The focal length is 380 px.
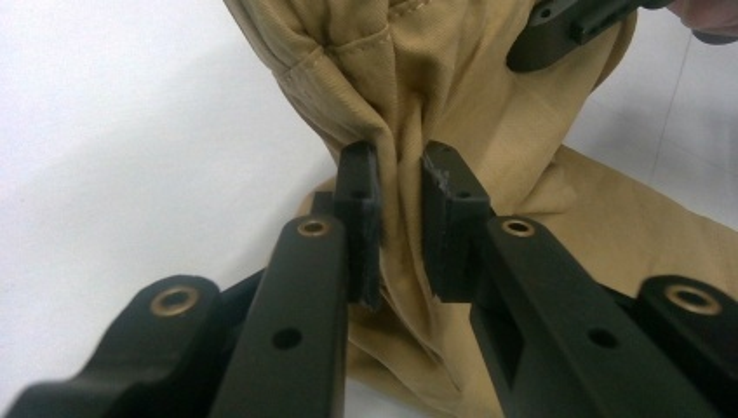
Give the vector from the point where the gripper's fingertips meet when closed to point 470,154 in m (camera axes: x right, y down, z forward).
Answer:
(0.028, -0.013, 0.016)

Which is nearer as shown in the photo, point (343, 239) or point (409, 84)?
point (343, 239)

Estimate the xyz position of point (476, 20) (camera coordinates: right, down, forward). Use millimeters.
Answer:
(29, -51, 101)

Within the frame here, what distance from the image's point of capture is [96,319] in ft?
0.461

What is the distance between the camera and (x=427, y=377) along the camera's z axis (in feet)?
0.422

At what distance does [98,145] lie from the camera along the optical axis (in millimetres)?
176

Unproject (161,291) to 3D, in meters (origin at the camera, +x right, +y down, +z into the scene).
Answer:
(-0.033, 0.013, 0.060)

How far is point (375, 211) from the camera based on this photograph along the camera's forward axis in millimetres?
79

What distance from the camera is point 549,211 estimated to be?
0.184 meters

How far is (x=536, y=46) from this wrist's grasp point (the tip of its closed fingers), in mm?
62

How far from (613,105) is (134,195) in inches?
10.99

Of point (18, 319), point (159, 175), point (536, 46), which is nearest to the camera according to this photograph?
point (536, 46)

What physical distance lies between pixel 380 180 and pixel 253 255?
0.090m

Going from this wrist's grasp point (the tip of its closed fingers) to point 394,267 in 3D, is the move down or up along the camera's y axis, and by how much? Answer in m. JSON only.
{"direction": "down", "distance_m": 0.020}

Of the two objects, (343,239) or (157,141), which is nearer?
(343,239)

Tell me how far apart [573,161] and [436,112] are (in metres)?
0.143

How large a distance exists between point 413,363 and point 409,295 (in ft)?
0.142

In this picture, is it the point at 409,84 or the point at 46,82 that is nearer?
the point at 409,84

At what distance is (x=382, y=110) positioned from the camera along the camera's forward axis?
3.71 inches

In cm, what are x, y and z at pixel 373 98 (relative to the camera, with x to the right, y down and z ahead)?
(0.1, -2.7, 9.3)

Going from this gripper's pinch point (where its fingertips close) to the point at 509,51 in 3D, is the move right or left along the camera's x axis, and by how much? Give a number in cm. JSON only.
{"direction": "right", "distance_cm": 3.8}

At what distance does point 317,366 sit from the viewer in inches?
1.82

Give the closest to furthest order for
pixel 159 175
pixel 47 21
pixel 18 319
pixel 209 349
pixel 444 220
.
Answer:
1. pixel 209 349
2. pixel 444 220
3. pixel 18 319
4. pixel 159 175
5. pixel 47 21

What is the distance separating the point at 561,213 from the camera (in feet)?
0.616

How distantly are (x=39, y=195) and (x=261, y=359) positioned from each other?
0.173m

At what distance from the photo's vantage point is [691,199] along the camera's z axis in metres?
0.213

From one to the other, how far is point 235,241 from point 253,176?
34 millimetres
